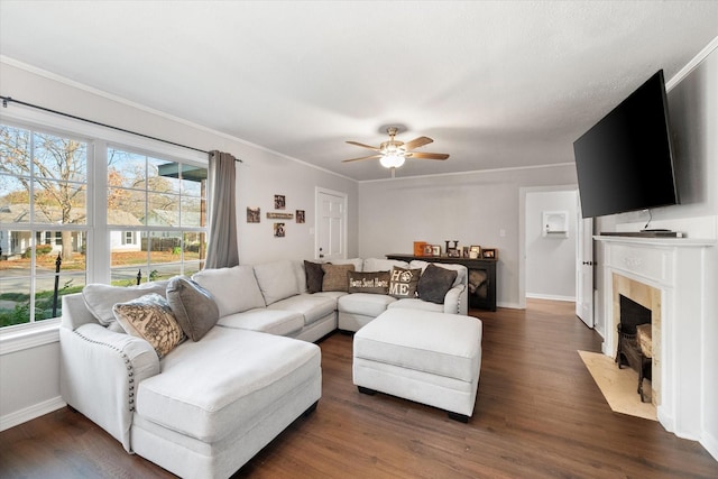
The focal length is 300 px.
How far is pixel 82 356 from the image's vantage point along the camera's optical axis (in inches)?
76.6

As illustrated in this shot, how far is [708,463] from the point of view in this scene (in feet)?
5.55

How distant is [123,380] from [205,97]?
7.08ft

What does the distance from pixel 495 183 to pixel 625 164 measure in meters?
2.93

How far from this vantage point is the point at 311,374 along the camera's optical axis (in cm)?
206

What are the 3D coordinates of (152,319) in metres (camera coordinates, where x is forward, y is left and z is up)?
(2.03, 1.39, -0.53)

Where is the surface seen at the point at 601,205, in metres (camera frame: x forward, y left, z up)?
(2.74, -2.21, 0.31)

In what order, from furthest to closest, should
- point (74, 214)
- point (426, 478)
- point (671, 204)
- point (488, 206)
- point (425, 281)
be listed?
1. point (488, 206)
2. point (425, 281)
3. point (74, 214)
4. point (671, 204)
5. point (426, 478)

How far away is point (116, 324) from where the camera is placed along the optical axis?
207 centimetres

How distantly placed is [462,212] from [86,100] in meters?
5.11

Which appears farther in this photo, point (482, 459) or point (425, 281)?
point (425, 281)

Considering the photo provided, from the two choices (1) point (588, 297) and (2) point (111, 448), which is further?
(1) point (588, 297)

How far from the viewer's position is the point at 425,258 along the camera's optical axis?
17.5ft

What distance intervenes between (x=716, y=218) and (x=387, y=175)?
4.40m

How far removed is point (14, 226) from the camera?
210cm

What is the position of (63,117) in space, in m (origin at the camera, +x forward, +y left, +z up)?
(2.24, 2.19, 0.91)

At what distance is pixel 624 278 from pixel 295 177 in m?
4.08

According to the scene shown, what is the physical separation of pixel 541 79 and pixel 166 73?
2.70 metres

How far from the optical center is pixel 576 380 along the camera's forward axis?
8.66 ft

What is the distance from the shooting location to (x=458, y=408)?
2062 mm

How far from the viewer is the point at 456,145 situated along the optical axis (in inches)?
151

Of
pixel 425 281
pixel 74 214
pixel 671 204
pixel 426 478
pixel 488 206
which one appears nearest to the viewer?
pixel 426 478

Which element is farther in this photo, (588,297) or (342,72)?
(588,297)
